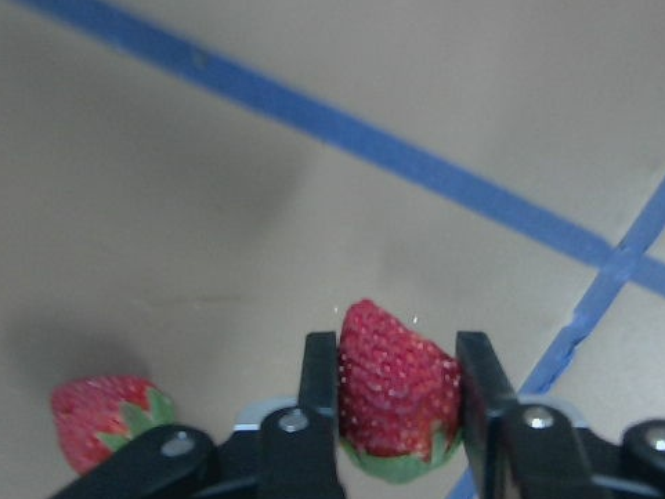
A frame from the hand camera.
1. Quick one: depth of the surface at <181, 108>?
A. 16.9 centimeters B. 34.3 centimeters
A
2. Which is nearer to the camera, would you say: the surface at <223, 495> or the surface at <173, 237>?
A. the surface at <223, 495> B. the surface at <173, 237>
A
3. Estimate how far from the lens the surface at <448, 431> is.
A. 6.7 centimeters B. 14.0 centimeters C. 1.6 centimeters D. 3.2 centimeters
B
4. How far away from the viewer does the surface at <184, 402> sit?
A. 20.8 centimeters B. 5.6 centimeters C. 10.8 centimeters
A
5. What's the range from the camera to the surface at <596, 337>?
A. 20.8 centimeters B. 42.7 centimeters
A
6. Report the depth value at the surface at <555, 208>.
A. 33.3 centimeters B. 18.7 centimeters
B
